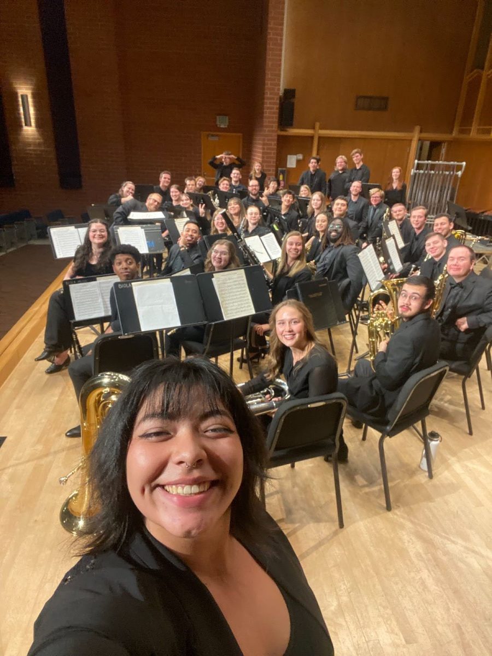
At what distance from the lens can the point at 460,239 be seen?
18.0 ft

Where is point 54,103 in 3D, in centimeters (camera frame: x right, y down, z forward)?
(-432, -507, 907)

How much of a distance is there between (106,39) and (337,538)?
10609mm

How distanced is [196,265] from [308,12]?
847 centimetres

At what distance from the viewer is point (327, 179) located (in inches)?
400

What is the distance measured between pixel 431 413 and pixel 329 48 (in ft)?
30.3

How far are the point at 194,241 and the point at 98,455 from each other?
3.91 metres

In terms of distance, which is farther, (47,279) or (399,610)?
(47,279)

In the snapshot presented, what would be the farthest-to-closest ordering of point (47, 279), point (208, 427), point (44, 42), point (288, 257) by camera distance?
point (44, 42) → point (47, 279) → point (288, 257) → point (208, 427)

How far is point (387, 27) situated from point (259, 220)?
7.29 m

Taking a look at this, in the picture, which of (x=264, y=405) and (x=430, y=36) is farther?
(x=430, y=36)

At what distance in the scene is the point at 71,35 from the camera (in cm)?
873

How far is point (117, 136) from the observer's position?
31.5 feet

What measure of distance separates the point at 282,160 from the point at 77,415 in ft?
28.5

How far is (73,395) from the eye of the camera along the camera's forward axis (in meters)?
3.59

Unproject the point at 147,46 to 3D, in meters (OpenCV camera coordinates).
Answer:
(-2.27, -6.48, 9.23)

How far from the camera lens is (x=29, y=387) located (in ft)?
12.0

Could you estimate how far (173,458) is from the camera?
31.5 inches

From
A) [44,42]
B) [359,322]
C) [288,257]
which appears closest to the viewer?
[288,257]

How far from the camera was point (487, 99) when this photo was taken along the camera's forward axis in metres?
9.09

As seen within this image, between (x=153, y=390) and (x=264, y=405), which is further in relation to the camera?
(x=264, y=405)

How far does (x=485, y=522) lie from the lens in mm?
2467

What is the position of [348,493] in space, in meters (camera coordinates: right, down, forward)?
(0.68, 1.10, 2.67)
